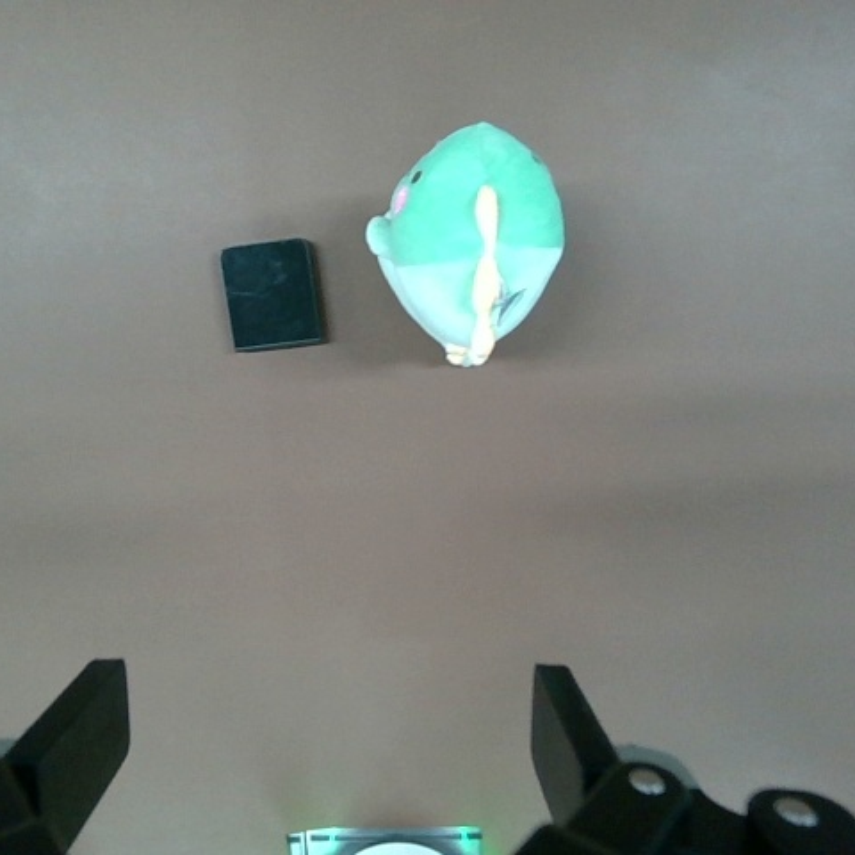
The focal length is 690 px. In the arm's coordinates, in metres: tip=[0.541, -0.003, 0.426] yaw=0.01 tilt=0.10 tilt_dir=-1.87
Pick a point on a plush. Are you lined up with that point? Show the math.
Plush: pixel (471, 239)
Where the gripper would land: (379, 393)
Offset right in the picture ≈ 0.056 m
Offset up in the picture ≈ 0.114 m
Picture right, in the arm's axes = (cos(yaw), sin(yaw)) = (cos(0.01), sin(0.01)) = (1.000, 0.010)
Picture up, in the arm's axes = (-sin(yaw), cos(yaw)) = (-0.010, 1.000)
Move = offset right * picture right + offset up * picture up = 0.056 * (1.000, 0.010) + 0.114 * (-0.010, 1.000) = (0.055, 0.115) m
Goal = tip + move = (0.541, -0.003) + (0.055, 0.115) = (0.596, 0.112) m
Distance to move = sqrt(0.055^2 + 0.115^2) = 0.127 m
Lined up (within 0.02 m)? 0.127 >= 0.02, so no
